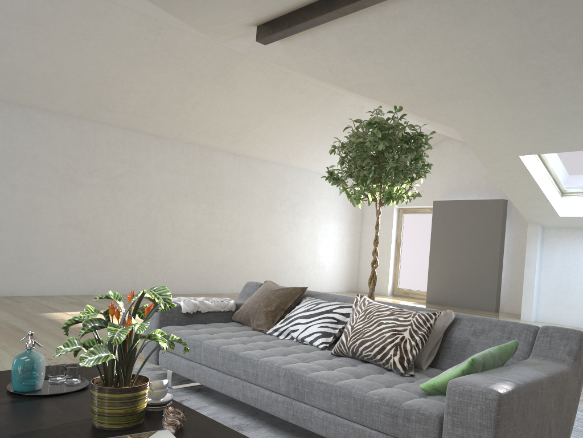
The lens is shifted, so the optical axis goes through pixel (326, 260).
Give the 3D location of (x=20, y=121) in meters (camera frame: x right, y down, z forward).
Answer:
(-4.43, -2.01, 7.30)

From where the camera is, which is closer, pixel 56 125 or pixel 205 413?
pixel 205 413

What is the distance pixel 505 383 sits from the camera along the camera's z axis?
1.81 m

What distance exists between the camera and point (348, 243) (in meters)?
12.6

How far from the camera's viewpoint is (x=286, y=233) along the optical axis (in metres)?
11.1

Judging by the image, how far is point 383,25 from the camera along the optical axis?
5.57 meters

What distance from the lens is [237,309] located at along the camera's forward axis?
3.75 meters

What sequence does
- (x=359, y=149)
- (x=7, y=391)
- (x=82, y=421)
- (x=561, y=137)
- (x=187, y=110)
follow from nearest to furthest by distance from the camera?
1. (x=82, y=421)
2. (x=7, y=391)
3. (x=359, y=149)
4. (x=561, y=137)
5. (x=187, y=110)

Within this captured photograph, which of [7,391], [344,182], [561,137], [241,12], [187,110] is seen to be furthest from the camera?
[187,110]

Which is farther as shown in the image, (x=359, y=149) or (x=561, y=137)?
(x=561, y=137)

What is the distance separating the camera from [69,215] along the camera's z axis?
25.8 feet

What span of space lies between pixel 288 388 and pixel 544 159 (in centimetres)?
658

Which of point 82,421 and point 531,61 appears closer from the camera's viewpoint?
point 82,421

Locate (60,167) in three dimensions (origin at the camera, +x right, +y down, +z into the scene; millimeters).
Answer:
(-4064, -1429, 7724)

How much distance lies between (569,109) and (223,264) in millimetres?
6601

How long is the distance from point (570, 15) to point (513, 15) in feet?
1.67

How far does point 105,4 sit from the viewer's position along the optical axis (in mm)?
5885

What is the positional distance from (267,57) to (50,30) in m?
2.63

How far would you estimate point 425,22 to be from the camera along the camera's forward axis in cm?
532

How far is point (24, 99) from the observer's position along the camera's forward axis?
23.6 feet

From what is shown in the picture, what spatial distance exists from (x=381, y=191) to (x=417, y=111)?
12.3ft

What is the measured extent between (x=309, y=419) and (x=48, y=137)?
282 inches

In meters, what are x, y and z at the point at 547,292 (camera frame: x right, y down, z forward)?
(3.85, 0.54, 8.79)
